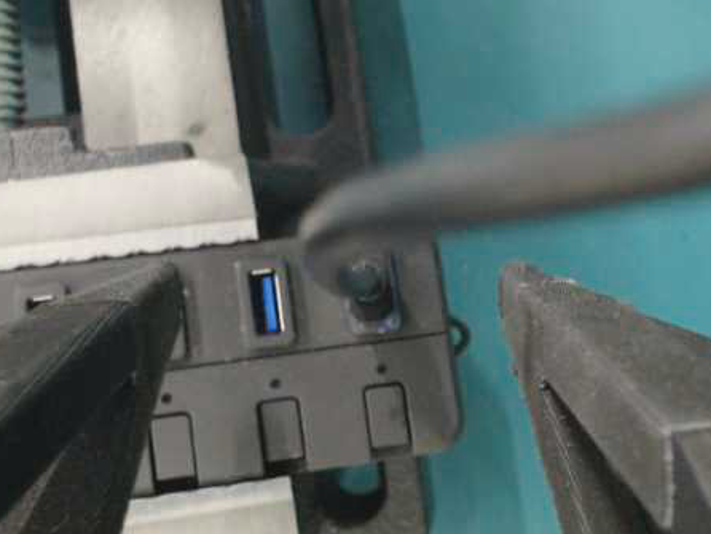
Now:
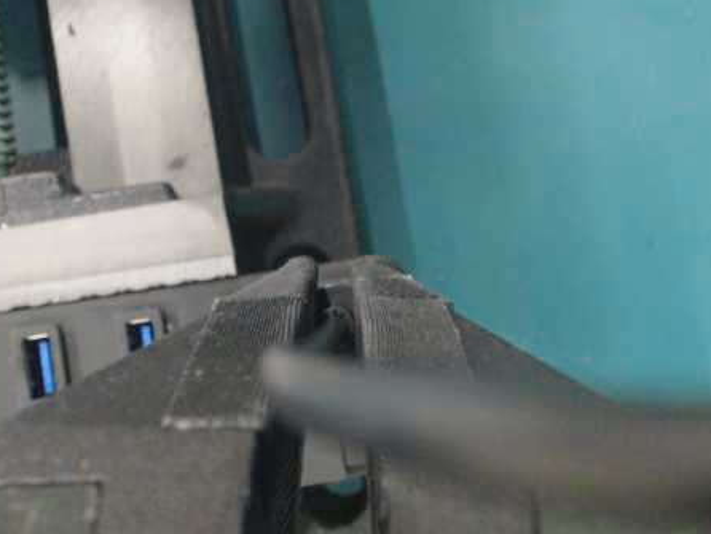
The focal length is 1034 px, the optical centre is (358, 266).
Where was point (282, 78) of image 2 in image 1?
[305, 54]
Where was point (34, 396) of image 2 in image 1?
hidden
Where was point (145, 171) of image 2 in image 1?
[162, 134]
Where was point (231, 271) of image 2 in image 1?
[253, 235]
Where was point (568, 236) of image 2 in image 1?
[599, 227]
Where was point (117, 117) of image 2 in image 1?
[133, 78]
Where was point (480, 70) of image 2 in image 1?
[510, 53]
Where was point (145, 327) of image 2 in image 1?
hidden
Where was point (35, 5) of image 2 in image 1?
out of view
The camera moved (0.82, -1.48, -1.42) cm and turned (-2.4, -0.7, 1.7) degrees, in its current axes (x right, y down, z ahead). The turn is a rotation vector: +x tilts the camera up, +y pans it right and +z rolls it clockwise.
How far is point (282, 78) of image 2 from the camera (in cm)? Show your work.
Match in image 1: (305, 54)
Lens distortion: small
Without the rotation = (305, 54) rotated by (2.4, 0.7, -1.7) degrees = (310, 10)
Parallax in y = 10 − 78 = -68 px
Pixels from centre = 10 − 266 = -256 px
Depth = (focal length × move down − pixels from centre × move ahead) ÷ parallax = (1034 × (-1.48) − (-256) × (-1.42)) ÷ (-68) = (-1530.32 − 363.52) ÷ (-68) = -1893.84 ÷ (-68) = 27.9 cm
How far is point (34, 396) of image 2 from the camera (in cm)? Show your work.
Match in image 1: hidden, so can't triangulate
Estimated depth ≈ 21.1 cm
